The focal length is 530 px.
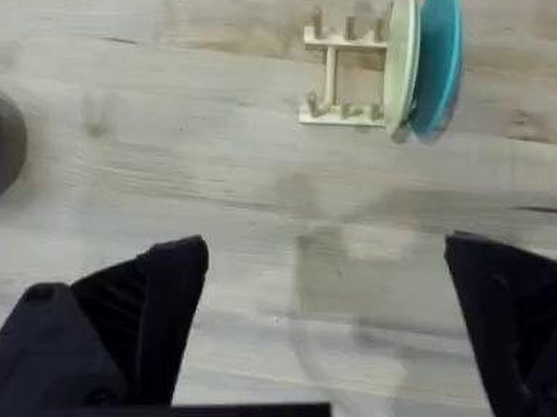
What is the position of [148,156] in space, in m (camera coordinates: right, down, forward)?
(-0.115, -0.047, 0.482)

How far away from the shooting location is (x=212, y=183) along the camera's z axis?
474 millimetres

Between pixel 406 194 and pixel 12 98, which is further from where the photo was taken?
pixel 12 98

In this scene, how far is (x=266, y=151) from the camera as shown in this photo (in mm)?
469

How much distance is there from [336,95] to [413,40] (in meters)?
0.124

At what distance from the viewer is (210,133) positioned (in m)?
0.476

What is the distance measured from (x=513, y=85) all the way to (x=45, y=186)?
1.394 feet

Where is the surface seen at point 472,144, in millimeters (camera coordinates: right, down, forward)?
(170, -56, 448)

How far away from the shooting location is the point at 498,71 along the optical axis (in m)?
0.447

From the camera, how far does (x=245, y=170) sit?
0.471 m

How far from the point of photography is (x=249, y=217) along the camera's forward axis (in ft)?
1.539

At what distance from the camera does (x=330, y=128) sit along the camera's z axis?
18.23 inches

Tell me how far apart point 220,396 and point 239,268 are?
11.4cm

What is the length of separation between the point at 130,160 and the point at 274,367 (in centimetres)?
22.4

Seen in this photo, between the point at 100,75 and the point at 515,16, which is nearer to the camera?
the point at 515,16

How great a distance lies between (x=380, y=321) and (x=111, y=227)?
0.252 m

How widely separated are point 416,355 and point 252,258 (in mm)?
166

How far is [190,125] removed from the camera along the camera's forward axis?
478mm

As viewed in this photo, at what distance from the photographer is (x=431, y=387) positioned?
445 mm

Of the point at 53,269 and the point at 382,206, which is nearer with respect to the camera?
the point at 382,206

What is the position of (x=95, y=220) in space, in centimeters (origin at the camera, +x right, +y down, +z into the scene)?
(-16.2, 1.1, 48.5)
